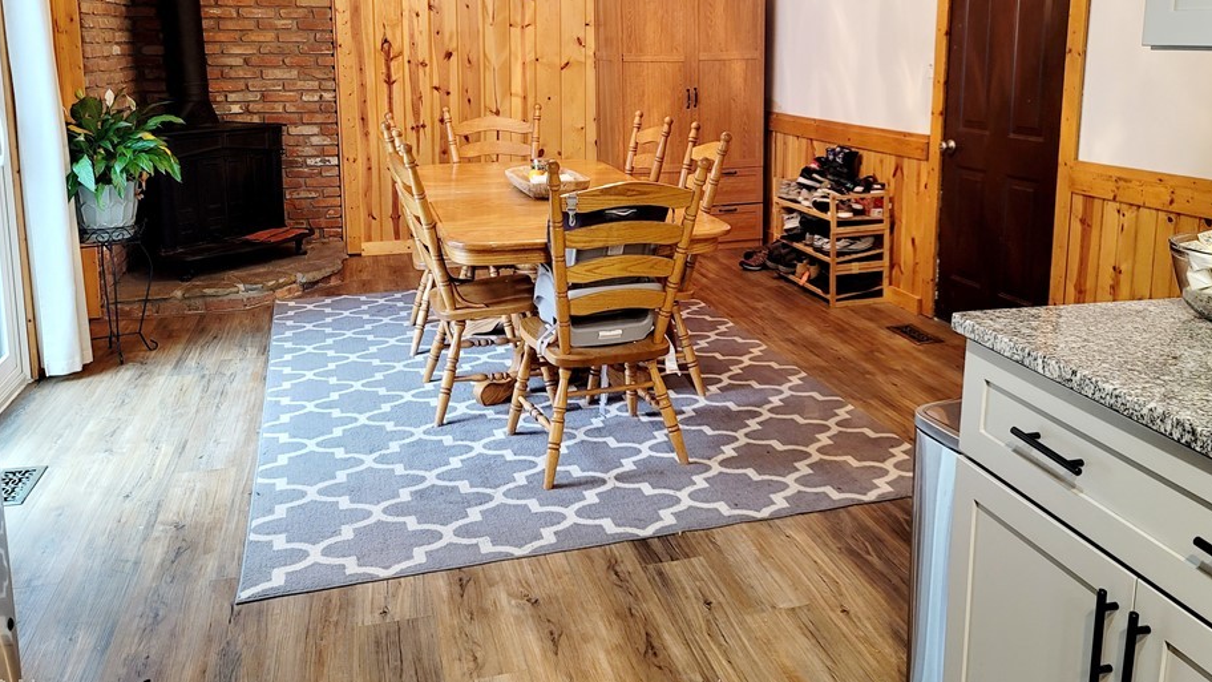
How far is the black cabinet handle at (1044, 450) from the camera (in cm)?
148.6
